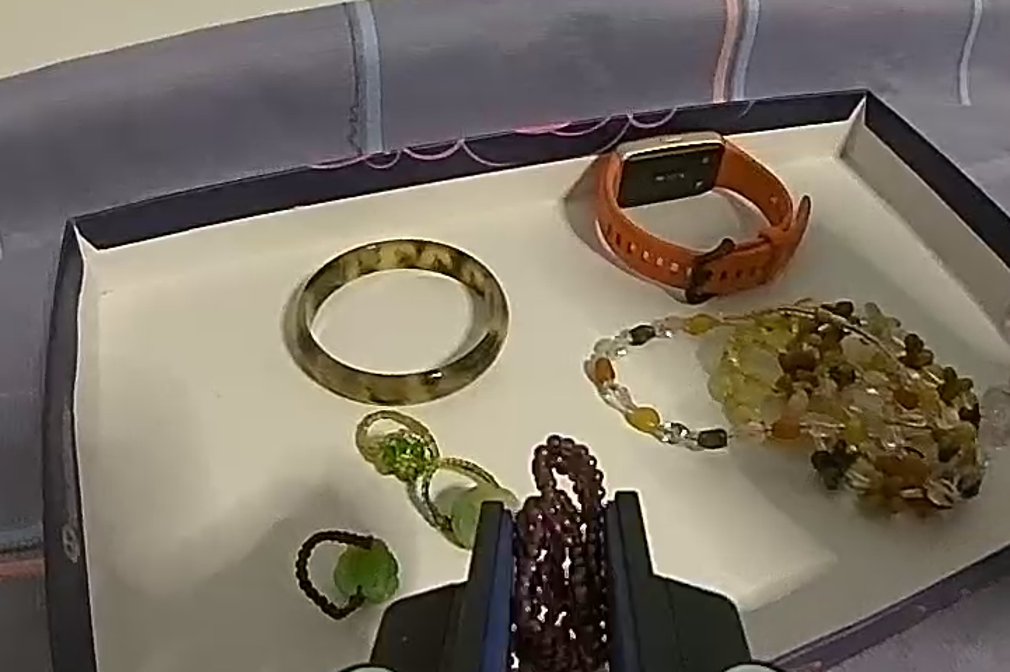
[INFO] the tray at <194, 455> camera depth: 212 mm.
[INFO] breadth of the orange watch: 71 mm.
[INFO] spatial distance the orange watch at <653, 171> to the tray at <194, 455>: 176 mm.
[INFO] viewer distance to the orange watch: 293 mm.
